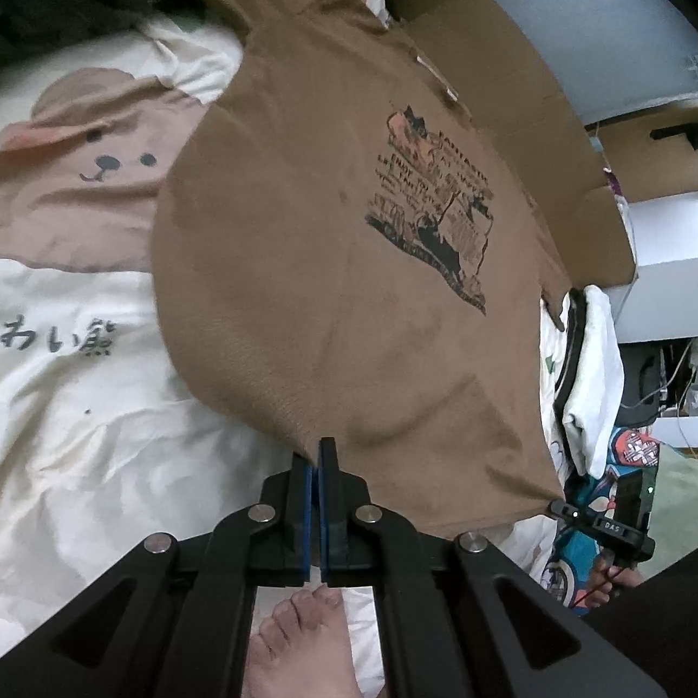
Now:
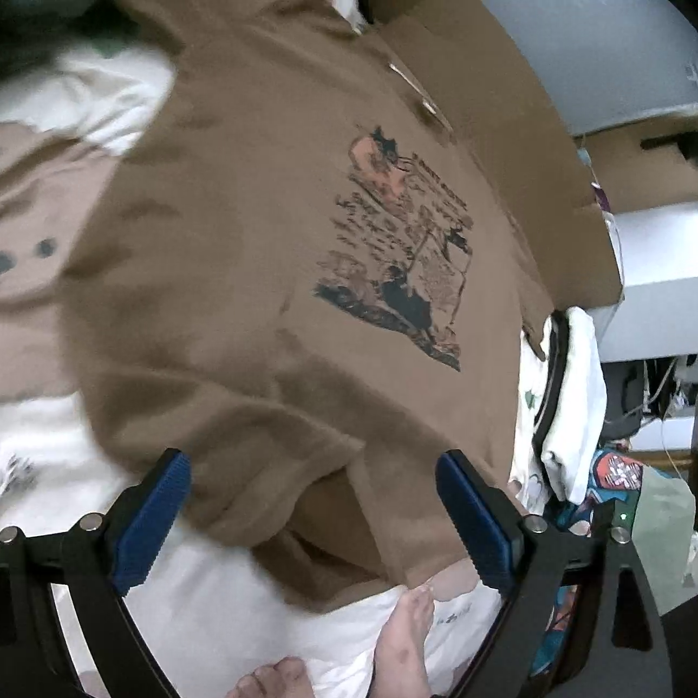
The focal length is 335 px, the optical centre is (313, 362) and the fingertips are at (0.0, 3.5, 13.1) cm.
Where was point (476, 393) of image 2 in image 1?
[501, 342]
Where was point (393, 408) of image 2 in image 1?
[431, 332]
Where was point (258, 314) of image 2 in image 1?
[322, 228]
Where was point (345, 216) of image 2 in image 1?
[386, 170]
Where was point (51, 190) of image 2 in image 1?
[152, 120]
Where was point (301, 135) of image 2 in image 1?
[348, 106]
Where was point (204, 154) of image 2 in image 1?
[274, 111]
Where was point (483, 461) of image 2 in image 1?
[507, 410]
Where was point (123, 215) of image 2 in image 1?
[215, 145]
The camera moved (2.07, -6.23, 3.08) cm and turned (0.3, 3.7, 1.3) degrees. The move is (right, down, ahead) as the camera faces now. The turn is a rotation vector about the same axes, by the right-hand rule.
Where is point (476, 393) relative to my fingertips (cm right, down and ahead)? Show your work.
Same point in image 1: (501, 342)
Lens distortion: too large to triangulate
Estimated depth ≈ 33.1 cm
Right of the camera ≈ 17.6 cm
Down from the camera ≈ 3.4 cm
Offset = (right, down, depth) − fingertips = (17.6, 3.4, 33.1) − (0.0, 3.5, 13.1) = (17.6, -0.1, 20.0) cm
Between the fingers? no
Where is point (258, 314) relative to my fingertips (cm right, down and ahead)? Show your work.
Same point in image 1: (322, 228)
Lens distortion: too large to triangulate
Estimated depth ≈ 18.2 cm
Right of the camera = (x − centre x) × depth / focal length = (258 − 313) × 18.2 / 335 = -3.0 cm
Down from the camera = (y − centre y) × depth / focal length = (314 − 362) × 18.2 / 335 = -2.6 cm
Offset = (right, down, depth) − fingertips = (-3.0, -2.6, 18.2) − (0.0, 3.5, 13.1) = (-3.0, -6.1, 5.1) cm
Between the fingers? no
